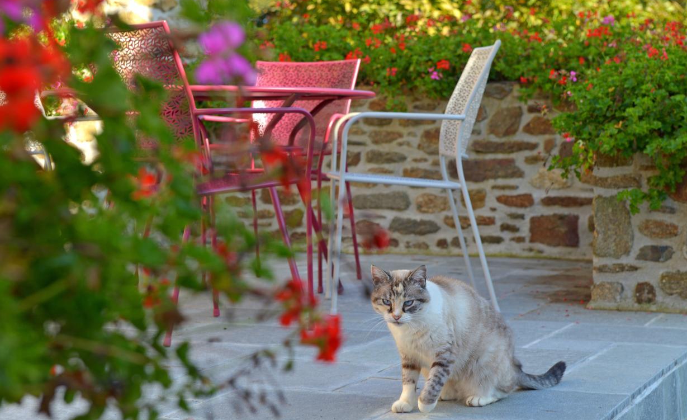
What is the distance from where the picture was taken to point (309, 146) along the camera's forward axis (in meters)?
5.97

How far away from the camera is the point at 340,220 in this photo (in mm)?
6094

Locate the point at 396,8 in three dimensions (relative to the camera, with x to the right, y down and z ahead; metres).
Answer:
(0.43, -1.61, 14.32)

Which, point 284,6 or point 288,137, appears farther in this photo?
point 284,6

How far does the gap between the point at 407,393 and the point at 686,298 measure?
2.89 meters

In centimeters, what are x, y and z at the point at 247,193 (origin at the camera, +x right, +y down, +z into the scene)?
(-60, -10, 1128)

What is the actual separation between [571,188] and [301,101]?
2.02 meters

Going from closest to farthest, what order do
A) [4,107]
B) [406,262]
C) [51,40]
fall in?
[4,107]
[51,40]
[406,262]

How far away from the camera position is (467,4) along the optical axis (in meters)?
15.2

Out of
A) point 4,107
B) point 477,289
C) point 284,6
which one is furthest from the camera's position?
point 284,6

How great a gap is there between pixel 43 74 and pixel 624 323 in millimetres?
5554

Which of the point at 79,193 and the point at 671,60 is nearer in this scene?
the point at 79,193

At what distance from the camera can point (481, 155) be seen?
10611 mm

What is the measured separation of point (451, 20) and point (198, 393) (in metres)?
12.5

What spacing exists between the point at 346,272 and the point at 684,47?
2.13 metres

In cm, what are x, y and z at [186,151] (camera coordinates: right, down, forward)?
(-14, -5, 163)

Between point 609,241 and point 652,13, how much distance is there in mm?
9330

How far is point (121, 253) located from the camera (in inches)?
54.9

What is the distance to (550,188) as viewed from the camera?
10.3 metres

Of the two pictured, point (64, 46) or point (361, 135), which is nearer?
point (64, 46)

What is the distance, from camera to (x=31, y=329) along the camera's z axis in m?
1.41

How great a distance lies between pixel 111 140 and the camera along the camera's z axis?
1469 mm

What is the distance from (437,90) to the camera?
1063 centimetres
